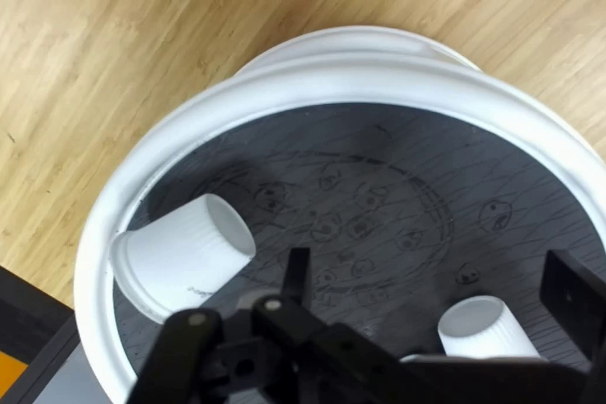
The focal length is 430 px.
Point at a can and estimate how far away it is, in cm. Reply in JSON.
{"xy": [182, 259], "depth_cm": 17.8}
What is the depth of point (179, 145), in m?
0.18
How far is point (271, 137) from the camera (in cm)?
18.4
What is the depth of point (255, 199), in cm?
20.0
